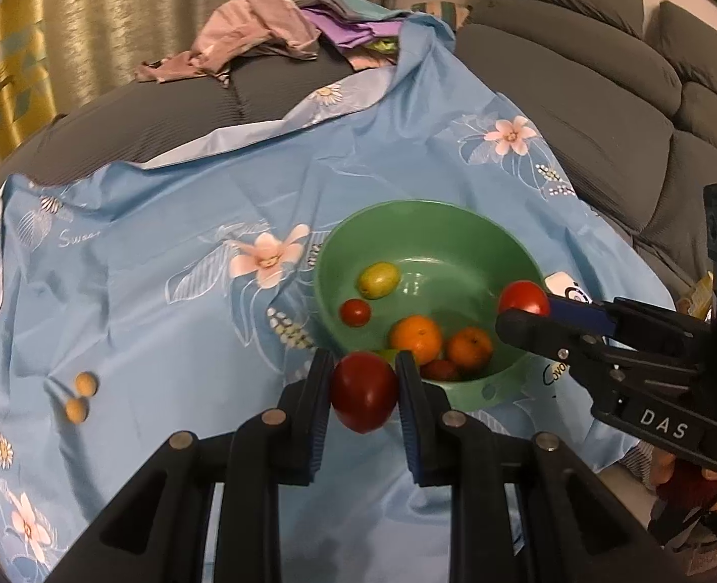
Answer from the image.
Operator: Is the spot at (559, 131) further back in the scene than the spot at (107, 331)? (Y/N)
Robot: Y.
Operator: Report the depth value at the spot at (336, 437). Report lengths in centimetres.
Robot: 22.7
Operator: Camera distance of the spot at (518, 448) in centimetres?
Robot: 6.7
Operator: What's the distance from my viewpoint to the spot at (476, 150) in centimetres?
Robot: 56.7
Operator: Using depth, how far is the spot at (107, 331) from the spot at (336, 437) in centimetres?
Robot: 26.0
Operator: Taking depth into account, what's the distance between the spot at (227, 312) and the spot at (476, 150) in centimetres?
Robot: 56.2
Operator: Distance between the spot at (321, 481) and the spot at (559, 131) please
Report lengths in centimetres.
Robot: 75.7
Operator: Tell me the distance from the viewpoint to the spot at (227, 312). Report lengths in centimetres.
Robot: 30.4
